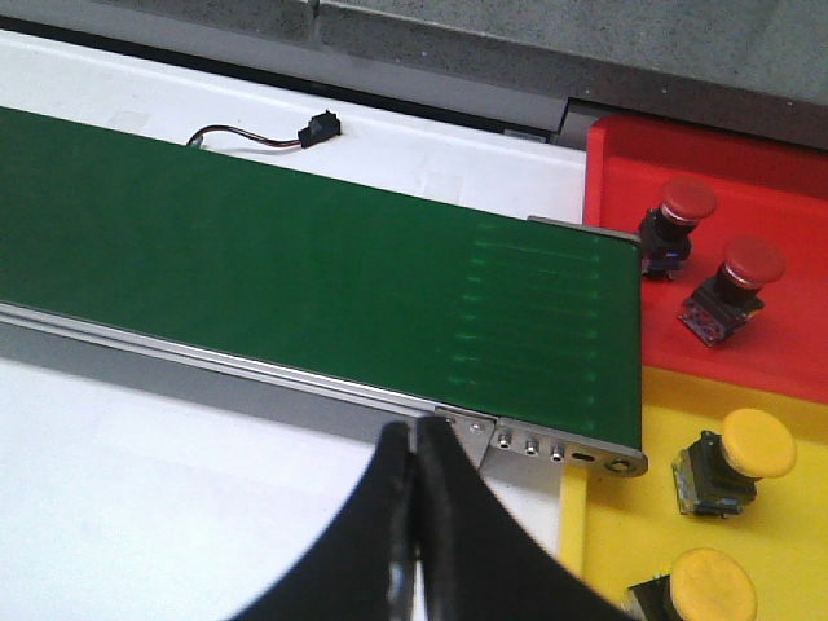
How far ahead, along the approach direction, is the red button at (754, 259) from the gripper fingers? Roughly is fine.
29 cm
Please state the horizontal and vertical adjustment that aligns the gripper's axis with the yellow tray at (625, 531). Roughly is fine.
12 cm to the right, 19 cm down
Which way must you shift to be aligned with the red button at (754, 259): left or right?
right
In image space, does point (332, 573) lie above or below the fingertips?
below
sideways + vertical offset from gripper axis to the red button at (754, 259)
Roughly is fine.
21 cm to the right, 5 cm down
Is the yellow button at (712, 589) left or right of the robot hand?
right
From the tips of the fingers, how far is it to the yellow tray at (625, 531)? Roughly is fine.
31 cm
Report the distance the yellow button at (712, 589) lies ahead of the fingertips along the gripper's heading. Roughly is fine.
13 cm
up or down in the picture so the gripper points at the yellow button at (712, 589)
down
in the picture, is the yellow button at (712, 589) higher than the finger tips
no
